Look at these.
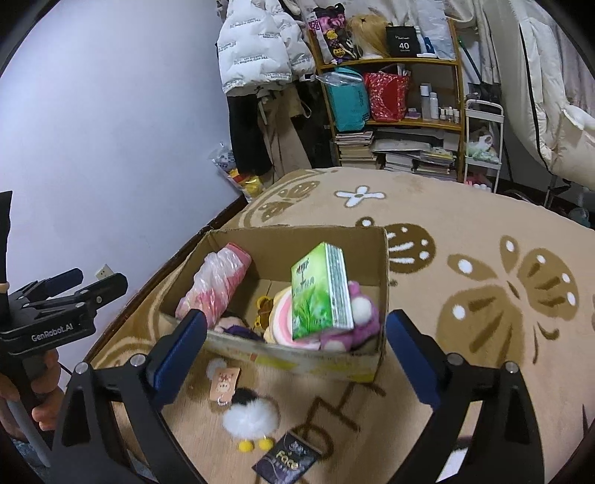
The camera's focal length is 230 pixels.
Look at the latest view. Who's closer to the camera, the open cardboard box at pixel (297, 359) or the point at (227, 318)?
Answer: The open cardboard box at pixel (297, 359)
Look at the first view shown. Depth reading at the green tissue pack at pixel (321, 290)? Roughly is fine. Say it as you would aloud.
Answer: Eighteen centimetres
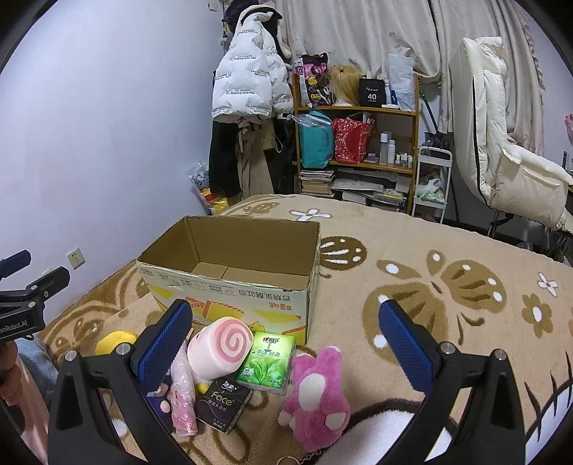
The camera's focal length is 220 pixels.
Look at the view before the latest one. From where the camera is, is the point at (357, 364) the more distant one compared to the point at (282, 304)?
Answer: Nope
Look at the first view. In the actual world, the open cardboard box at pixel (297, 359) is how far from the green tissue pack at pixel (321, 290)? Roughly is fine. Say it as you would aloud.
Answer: Seven centimetres
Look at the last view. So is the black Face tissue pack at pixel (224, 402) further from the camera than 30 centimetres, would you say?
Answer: Nope
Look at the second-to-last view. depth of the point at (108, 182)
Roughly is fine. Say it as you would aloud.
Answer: Seventy-eight centimetres
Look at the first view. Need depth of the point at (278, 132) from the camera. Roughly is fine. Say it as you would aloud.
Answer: One hundred eleven centimetres
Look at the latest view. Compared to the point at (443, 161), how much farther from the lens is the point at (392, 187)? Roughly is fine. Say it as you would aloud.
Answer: Thirty-two centimetres
